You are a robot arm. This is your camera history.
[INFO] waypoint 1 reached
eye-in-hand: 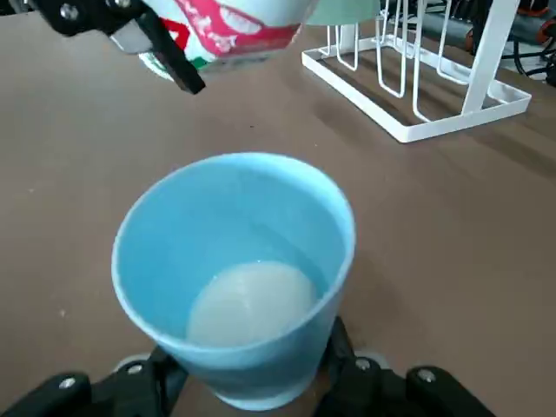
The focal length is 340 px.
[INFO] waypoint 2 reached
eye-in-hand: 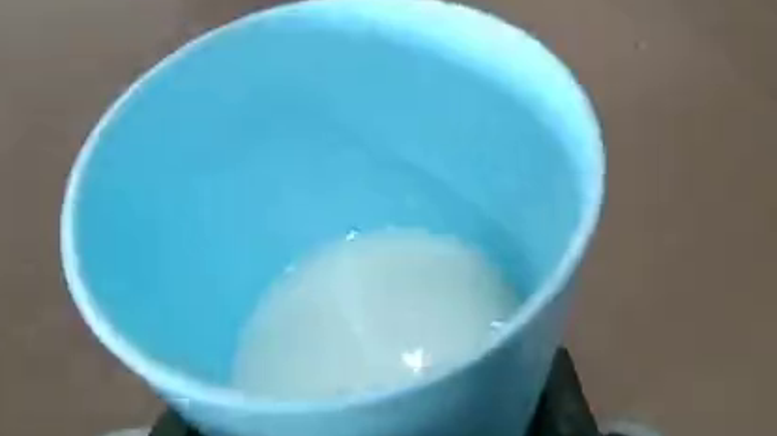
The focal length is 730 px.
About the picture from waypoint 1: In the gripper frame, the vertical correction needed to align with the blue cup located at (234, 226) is 4.8 cm up.
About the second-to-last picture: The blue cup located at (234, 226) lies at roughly 14.7 cm from the camera.
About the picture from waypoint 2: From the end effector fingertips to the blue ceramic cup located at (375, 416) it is 7.8 cm.
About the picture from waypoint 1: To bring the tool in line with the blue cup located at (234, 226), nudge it left.
